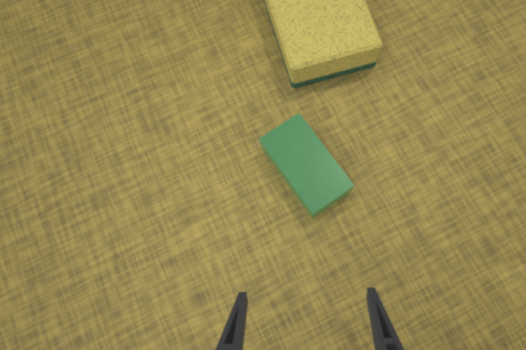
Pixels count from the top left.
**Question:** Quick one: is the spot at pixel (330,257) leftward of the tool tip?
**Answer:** No.

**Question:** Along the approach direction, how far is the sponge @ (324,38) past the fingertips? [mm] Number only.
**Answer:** 148

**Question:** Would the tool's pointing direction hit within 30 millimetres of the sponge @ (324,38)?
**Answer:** No.

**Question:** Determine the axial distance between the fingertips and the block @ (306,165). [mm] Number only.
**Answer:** 95

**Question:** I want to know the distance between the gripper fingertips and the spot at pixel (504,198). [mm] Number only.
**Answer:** 158

